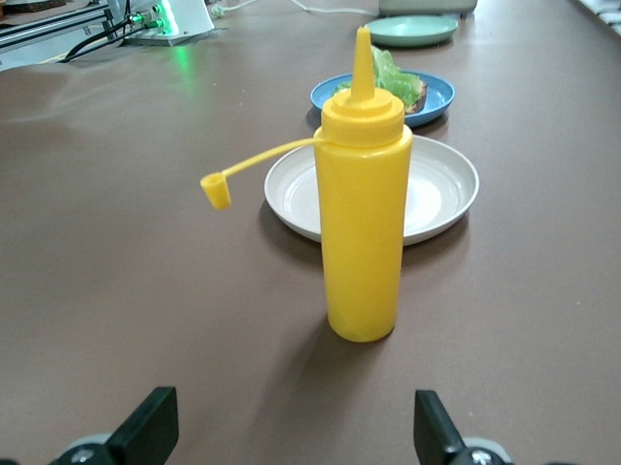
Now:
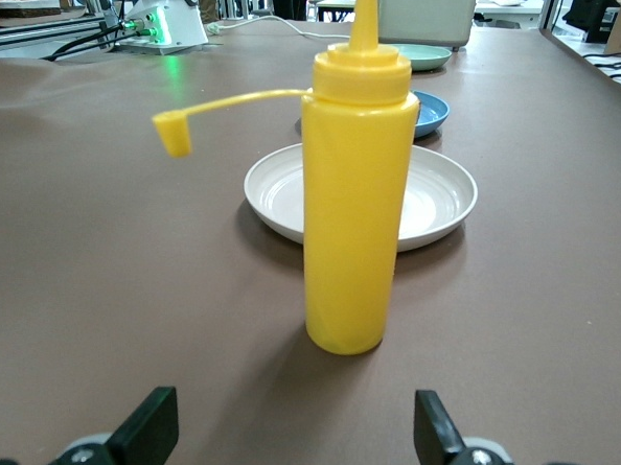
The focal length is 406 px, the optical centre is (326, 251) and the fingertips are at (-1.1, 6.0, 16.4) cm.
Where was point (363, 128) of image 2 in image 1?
[366, 167]
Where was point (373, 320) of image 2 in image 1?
[384, 314]
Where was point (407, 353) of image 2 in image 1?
[416, 339]
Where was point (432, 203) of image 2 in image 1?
[438, 193]
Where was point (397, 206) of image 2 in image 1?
[400, 222]
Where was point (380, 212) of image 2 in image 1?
[384, 232]
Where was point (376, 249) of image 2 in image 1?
[384, 258]
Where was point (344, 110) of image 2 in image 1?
[350, 153]
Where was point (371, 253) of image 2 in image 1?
[379, 262]
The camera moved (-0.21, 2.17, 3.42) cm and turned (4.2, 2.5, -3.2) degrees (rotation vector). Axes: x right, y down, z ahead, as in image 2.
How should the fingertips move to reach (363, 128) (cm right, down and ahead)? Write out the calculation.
Same point in image 1: (366, 167)
Lens distortion: small
Without the rotation = (366, 167) rotated by (-4.2, -2.5, 3.2) degrees = (352, 200)
Parallax in y = 200 - 128 = 72 px
Pixels from centre = 200 - 251 = -51 px
Depth = (focal length * move down - pixels from centre * move ahead) / parallax = (406 * 2.17 - (-51) * 3.42) / 72 = (881.02 - (-174.42)) / 72 = 1055.44 / 72 = 14.7 cm
Right of the camera = (x - centre x) * depth / focal length = (363 - 326) * 14.7 / 406 = 1.3 cm
Down from the camera = (y - centre y) * depth / focal length = (128 - 251) * 14.7 / 406 = -4.5 cm
Offset = (right, down, depth) - fingertips = (1.3, -4.5, 14.7) - (-1.1, 6.0, 16.4) = (2.4, -10.5, -1.7) cm
Between the fingers? no
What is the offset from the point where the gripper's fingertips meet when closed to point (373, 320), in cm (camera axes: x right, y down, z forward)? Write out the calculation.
Same point in image 1: (384, 314)
Lens distortion: small
Without the rotation = (384, 314) rotated by (-4.2, -2.5, 3.2) degrees = (362, 347)
Parallax in y = 347 - 320 = 27 px
Pixels from centre = 347 - 251 = 96 px
Depth = (focal length * move down - pixels from centre * move ahead) / parallax = (406 * 2.17 - 96 * 3.42) / 27 = (881.02 - 328.32) / 27 = 552.7 / 27 = 20.5 cm
Right of the camera = (x - centre x) * depth / focal length = (373 - 326) * 20.5 / 406 = 2.4 cm
Down from the camera = (y - centre y) * depth / focal length = (320 - 251) * 20.5 / 406 = 3.5 cm
Offset = (right, down, depth) - fingertips = (2.4, 3.5, 20.5) - (-1.1, 6.0, 16.4) = (3.5, -2.5, 4.1) cm
Between the fingers? no
